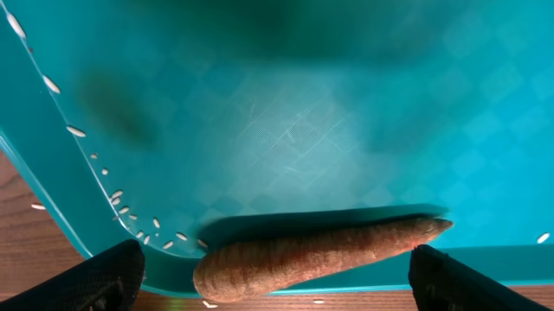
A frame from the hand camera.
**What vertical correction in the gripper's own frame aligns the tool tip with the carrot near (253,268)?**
down by 3.1 centimetres

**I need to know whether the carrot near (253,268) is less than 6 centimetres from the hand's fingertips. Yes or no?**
yes

